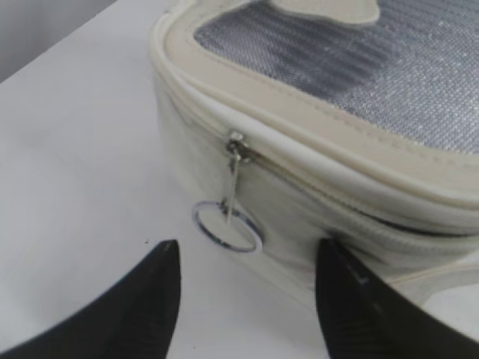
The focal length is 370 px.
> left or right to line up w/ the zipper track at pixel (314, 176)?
right
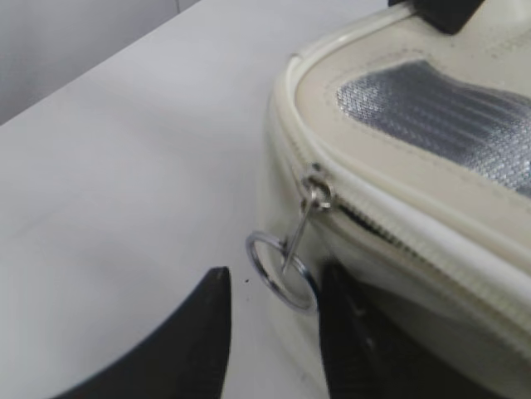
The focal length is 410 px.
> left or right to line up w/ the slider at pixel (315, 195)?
right
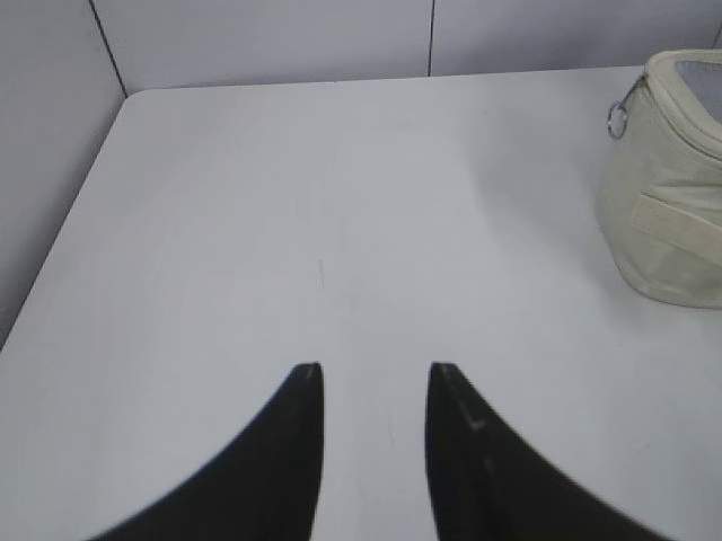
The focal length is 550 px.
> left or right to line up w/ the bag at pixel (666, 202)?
right
